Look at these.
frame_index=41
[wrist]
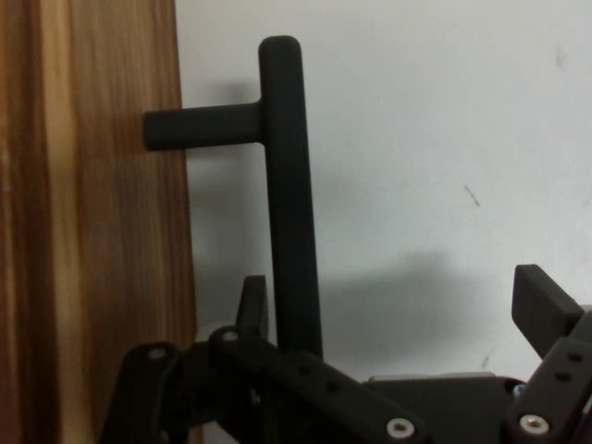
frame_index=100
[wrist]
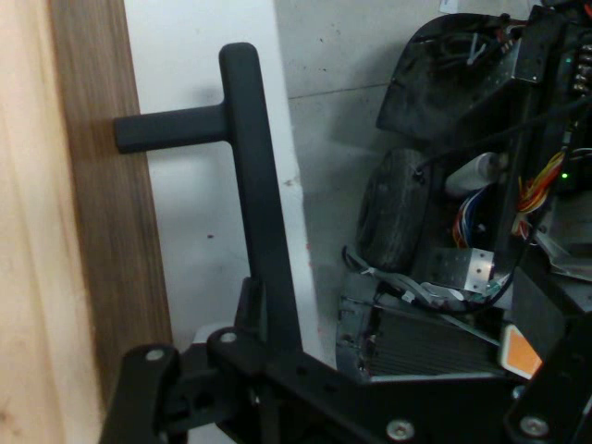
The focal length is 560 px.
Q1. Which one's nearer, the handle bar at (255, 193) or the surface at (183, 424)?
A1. The surface at (183, 424), I think.

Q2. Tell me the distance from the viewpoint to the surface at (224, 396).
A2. The camera is 13.3 centimeters from the surface at (224, 396).

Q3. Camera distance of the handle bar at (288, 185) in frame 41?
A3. Roughly 18.8 centimeters.

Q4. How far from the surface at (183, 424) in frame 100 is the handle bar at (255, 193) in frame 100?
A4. My estimate is 10.4 centimeters.

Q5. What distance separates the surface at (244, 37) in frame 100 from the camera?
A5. Roughly 27.2 centimeters.

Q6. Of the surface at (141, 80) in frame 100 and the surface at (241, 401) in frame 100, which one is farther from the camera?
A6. The farther one is the surface at (141, 80) in frame 100.

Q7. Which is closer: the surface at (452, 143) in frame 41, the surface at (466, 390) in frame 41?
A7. The surface at (466, 390) in frame 41, by the look of it.

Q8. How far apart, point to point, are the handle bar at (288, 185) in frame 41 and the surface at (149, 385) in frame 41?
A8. It's about 9.0 centimeters.

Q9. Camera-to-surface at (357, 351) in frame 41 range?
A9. Its depth is about 24.2 centimeters.

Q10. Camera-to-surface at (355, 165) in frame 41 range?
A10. 24.6 centimeters, roughly.

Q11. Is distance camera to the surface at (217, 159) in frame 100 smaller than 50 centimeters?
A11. Yep

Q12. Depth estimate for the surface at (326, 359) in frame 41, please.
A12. I'd estimate 24.2 centimeters.

